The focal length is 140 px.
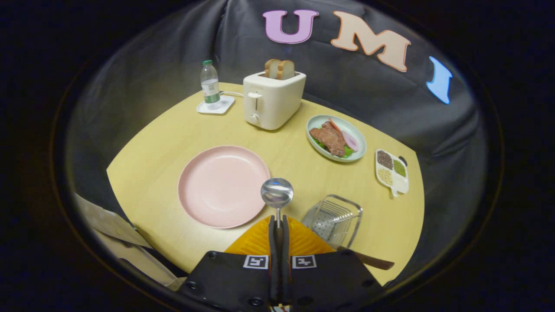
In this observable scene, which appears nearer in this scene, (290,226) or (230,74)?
(290,226)

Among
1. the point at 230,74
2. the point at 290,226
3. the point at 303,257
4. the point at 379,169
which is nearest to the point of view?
the point at 303,257

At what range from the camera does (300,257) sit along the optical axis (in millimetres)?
64

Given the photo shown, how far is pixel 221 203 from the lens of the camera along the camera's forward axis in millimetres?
266

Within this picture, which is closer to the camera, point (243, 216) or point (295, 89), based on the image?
point (243, 216)

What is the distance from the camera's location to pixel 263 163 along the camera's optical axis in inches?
12.16

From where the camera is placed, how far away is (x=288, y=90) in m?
0.33

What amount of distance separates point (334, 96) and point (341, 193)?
1.758 feet

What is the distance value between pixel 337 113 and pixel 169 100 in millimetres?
1027

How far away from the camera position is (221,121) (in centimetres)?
43.2

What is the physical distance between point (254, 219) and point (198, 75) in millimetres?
1006

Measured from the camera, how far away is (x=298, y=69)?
54.7cm

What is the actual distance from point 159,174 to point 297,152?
0.40 m

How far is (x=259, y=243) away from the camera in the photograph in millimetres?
88

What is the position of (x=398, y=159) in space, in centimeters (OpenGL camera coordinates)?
(41.9, 1.0, -37.9)

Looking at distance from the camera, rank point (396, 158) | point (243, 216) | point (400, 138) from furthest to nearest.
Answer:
point (400, 138)
point (396, 158)
point (243, 216)

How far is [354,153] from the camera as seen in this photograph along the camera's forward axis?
15.29 inches

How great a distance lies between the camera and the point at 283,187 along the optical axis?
0.477 ft

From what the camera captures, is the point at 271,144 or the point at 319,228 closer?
the point at 319,228

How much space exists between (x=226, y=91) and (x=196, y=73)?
401 millimetres

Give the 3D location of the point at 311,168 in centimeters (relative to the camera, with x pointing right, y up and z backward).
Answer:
(7.7, -2.0, -35.3)

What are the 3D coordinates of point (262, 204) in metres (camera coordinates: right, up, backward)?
(-0.036, -0.093, -0.258)

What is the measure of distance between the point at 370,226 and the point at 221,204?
1.149 feet
